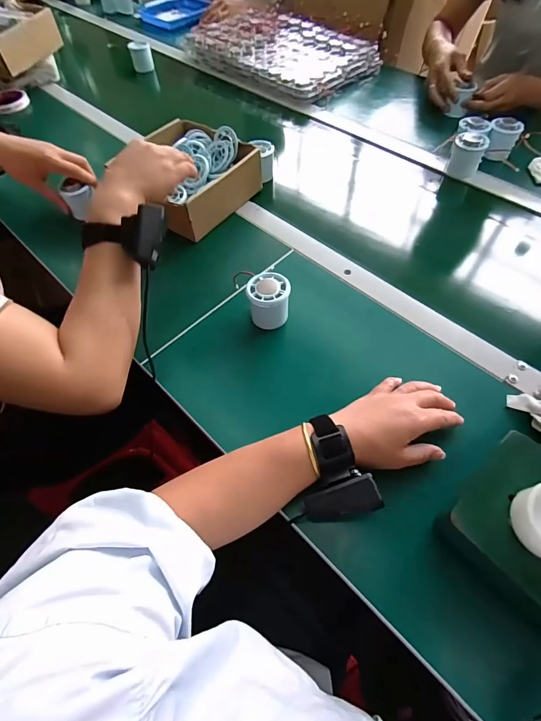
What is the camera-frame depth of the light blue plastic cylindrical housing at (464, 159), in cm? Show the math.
Opposite edges: (475, 132), (454, 179)
True span parallel to the image plane ≈ 9.2 cm
Apparent span = sqrt((475 - 454)^2 + (179 - 132)^2) = 51 px
Focal length ≈ 360 px
Depth = focal length * true span / apparent span = 360 * 9.2 / 51 = 64.9 cm
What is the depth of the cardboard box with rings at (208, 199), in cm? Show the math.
Opposite edges: (194, 121), (194, 242)
True span parallel to the image plane ≈ 21.1 cm
Apparent span = 242 - 121 = 121 px
Depth = focal length * true span / apparent span = 360 * 21.1 / 121 = 62.8 cm
